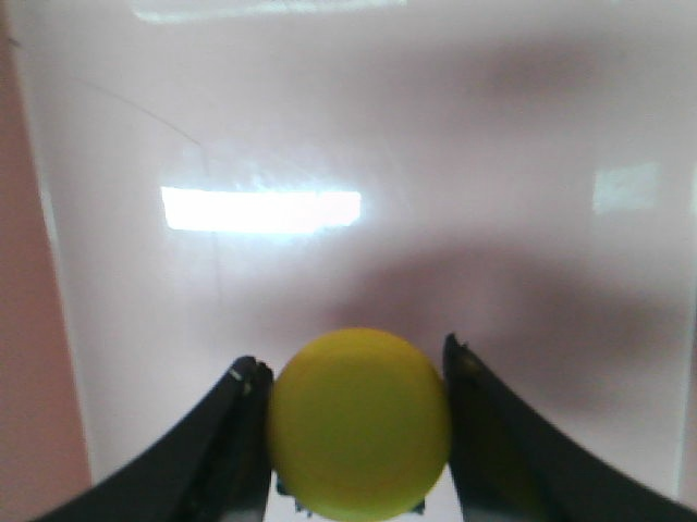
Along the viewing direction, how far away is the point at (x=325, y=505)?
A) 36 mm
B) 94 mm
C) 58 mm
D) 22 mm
B
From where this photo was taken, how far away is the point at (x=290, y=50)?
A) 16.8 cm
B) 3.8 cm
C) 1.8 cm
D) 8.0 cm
A
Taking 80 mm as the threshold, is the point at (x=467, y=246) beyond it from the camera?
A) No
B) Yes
B
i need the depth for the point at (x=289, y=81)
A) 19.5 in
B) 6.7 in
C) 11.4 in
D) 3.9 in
B
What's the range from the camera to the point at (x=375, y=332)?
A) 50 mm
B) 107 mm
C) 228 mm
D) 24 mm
B
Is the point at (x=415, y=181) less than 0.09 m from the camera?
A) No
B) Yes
A
